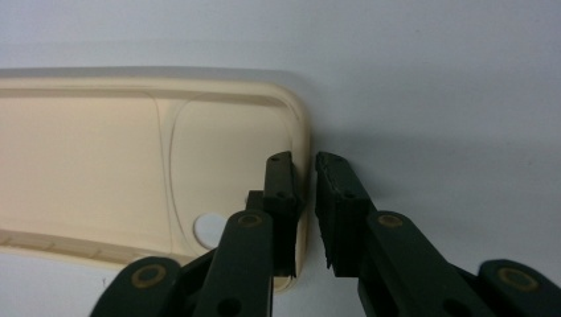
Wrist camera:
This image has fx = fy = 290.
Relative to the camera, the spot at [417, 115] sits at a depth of 3.8 inches.
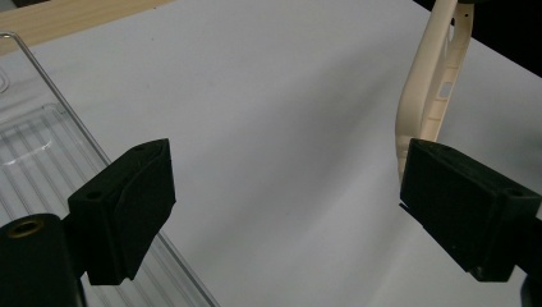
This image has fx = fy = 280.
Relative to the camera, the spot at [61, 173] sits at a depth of 8.7 inches.
